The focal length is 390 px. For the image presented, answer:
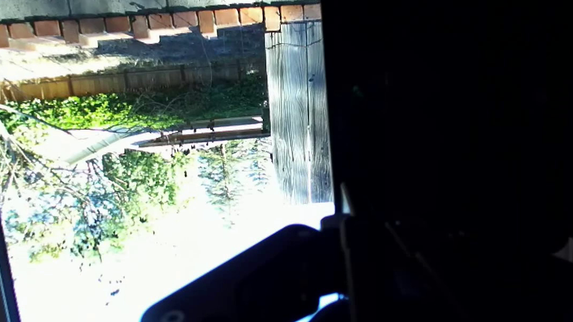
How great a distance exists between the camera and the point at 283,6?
5.608ft

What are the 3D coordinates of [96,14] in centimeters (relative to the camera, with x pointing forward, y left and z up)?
(165.3, 80.1, 62.0)

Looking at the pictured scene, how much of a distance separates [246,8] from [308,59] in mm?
354

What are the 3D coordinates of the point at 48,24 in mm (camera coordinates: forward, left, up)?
(1651, 1002, 577)

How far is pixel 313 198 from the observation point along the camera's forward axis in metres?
2.013

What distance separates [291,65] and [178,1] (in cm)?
55.6

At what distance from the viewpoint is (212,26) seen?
5.580ft

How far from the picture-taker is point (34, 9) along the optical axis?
1633mm

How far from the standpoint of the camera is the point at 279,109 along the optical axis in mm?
1881

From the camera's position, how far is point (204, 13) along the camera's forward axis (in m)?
1.685

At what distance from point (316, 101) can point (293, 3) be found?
1.461 ft

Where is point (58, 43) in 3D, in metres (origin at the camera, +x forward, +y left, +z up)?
(1.722, 1.003, 0.518)

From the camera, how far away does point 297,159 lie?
195.1 cm

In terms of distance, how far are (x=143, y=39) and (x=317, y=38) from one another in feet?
2.507

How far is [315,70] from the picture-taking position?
1.828 m

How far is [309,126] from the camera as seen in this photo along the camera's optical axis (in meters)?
1.900
